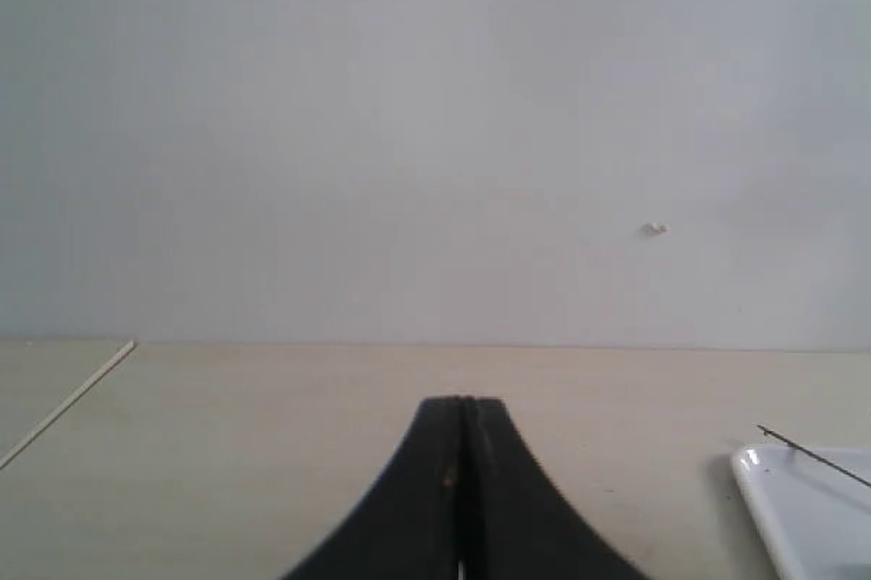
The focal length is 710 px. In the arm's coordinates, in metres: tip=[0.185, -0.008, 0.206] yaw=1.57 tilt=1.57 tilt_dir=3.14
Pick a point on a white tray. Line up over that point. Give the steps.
White tray: at (828, 530)
Where the gripper would land: below the picture
Gap right in the picture ≈ 0.229 m
Gap up in the picture ≈ 0.263 m
Picture right, in the arm's axes = (cos(yaw), sin(yaw)) = (cos(1.57), sin(1.57)) = (0.001, 1.000)
Picture up, in the arm's axes = (-sin(yaw), cos(yaw)) = (-1.000, 0.001)
Move = gap right * picture right + gap up * picture up = 0.229 * (0.001, 1.000) + 0.263 * (-1.000, 0.001) = (-0.263, 0.229) m
Target = tip + move = (0.185, -0.008) + (-0.263, 0.229) = (-0.078, 0.221) m
Length of the move = sqrt((-0.263)^2 + 0.229^2) = 0.349 m
Lined up before moving (within 0.02 m)? 0.349 >= 0.02, so no
